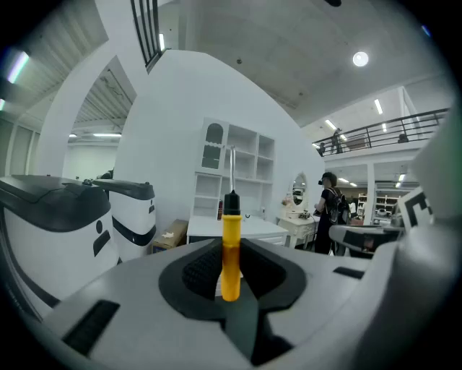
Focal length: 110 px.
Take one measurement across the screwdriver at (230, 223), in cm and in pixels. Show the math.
Actual size ≈ 1.7 cm
Edge pixels: (223, 223), (240, 223)
Size in pixels = 240 − 223 = 17 px
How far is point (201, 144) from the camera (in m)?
1.153
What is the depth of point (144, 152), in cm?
119.3
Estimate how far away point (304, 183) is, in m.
1.991
